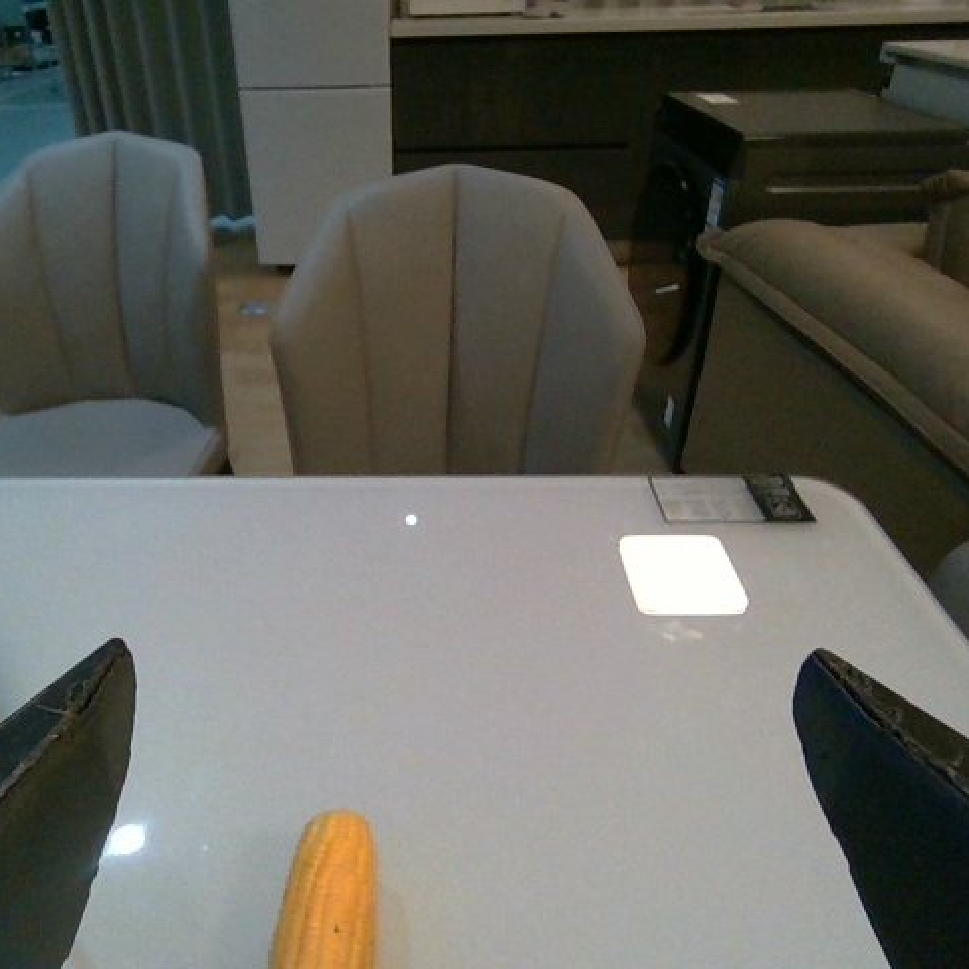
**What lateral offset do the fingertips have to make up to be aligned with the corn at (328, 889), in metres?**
I'd say 0.041 metres left.

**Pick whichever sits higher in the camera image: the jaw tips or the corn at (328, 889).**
The jaw tips are higher in the camera image.

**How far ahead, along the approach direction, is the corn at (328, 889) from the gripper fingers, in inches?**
6.1 inches more.

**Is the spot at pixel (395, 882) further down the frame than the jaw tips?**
Yes.

